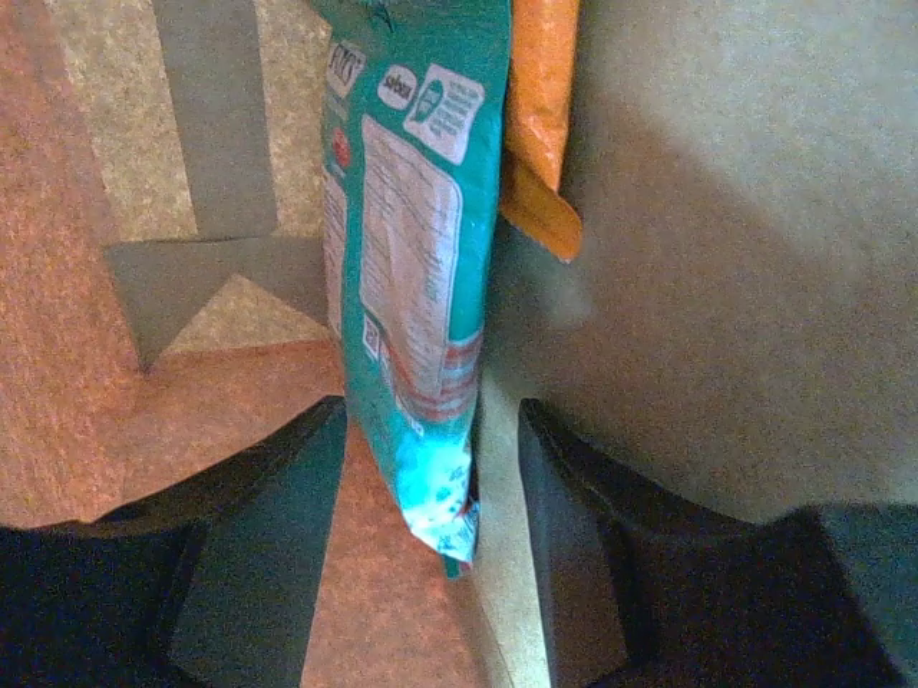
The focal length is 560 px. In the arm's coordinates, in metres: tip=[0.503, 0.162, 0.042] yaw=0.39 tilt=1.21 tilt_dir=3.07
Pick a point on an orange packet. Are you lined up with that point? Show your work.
Orange packet: at (542, 50)
Where the gripper would land if it went straight down: (436, 412)
Gap right in the picture ≈ 0.026 m
Gap up in the picture ≈ 0.085 m
Picture right, in the arm's axes = (cos(yaw), sin(yaw)) = (cos(0.39), sin(0.39)) = (0.925, 0.380)
Picture up, in the arm's axes = (-sin(yaw), cos(yaw)) = (-0.380, 0.925)
Move = gap right × picture right + gap up × picture up = 0.026 × (0.925, 0.380) + 0.085 × (-0.380, 0.925) = (-0.008, 0.089) m
Goal = tip + move = (0.503, 0.162) + (-0.008, 0.089) = (0.495, 0.251) m
Distance to move = √((-0.008)² + 0.089²) = 0.089 m
Lined up (within 0.02 m)? 0.089 ≥ 0.02, so no
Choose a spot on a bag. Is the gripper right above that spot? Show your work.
Bag: at (416, 78)
Where the gripper would land if it went straight down: (436, 412)
Gap right in the picture ≈ -0.016 m
Gap up in the picture ≈ 0.081 m
Picture right, in the arm's axes = (cos(yaw), sin(yaw)) = (cos(0.39), sin(0.39)) = (0.925, 0.380)
Picture up, in the arm's axes = (-sin(yaw), cos(yaw)) = (-0.380, 0.925)
Move = gap right × picture right + gap up × picture up = -0.016 × (0.925, 0.380) + 0.081 × (-0.380, 0.925) = (-0.046, 0.069) m
Goal = tip + move = (0.503, 0.162) + (-0.046, 0.069) = (0.457, 0.231) m
Distance to move = √((-0.046)² + 0.069²) = 0.083 m
Lined up (within 0.02 m)? 0.083 ≥ 0.02, so no
